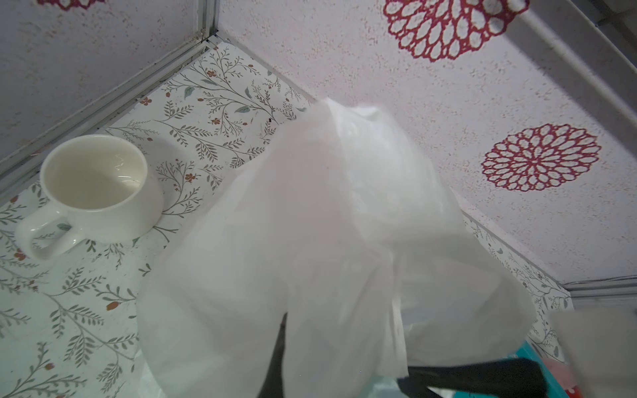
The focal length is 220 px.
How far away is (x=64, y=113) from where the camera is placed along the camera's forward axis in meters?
0.328

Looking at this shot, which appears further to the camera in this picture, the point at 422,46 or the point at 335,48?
the point at 335,48

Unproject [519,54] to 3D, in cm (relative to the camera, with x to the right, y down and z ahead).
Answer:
(35.5, -21.9, 36.5)

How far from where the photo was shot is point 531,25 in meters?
0.338

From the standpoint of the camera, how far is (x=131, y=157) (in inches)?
9.79

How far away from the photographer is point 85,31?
0.302 m

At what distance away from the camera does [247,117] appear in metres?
0.429

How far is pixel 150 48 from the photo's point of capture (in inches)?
16.04

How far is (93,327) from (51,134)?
0.267 m

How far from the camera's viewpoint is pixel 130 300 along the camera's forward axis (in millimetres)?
254

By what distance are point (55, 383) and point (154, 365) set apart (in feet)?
0.342

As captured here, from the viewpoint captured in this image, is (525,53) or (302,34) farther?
(302,34)

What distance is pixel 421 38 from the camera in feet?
1.304

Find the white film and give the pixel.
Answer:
[310,224]

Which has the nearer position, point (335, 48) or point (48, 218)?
point (48, 218)

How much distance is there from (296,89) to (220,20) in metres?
0.221

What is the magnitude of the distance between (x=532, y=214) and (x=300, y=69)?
2.158ft

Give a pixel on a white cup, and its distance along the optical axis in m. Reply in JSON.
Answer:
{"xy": [96, 185], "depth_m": 0.271}

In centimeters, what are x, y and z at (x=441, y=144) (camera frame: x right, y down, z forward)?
(32.2, -11.5, 51.8)
